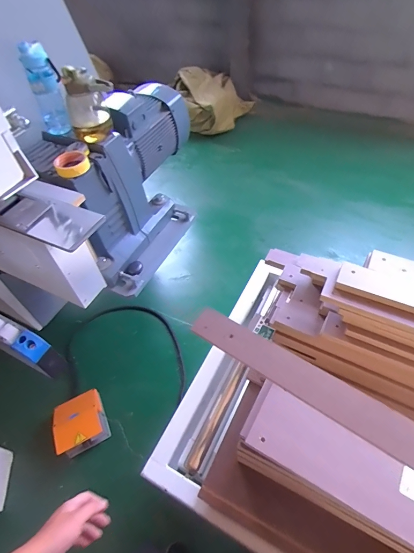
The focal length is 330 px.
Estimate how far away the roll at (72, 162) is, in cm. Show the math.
Edge pixels: (53, 164), (90, 164)
True size ≈ 10.6 cm
Size in pixels = 90 - 53 = 37 px
Depth = focal length · true size / size in pixels = 330 · 10.6 / 37 = 94.5 cm
